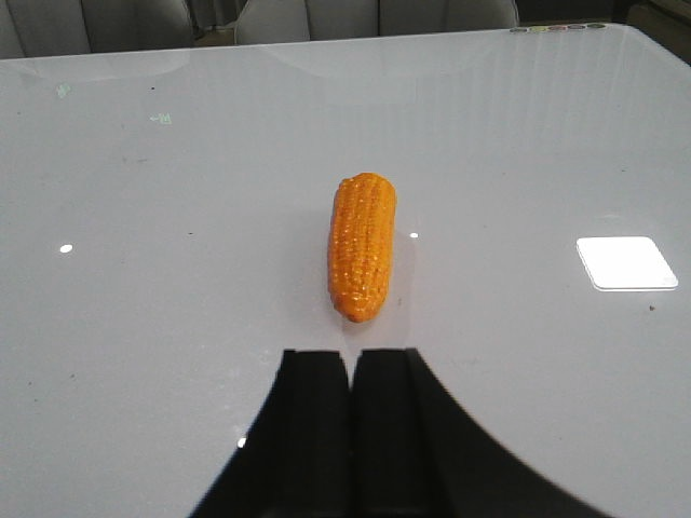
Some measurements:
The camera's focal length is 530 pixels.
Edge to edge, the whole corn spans 42 millimeters.
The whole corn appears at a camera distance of 331 millimeters.
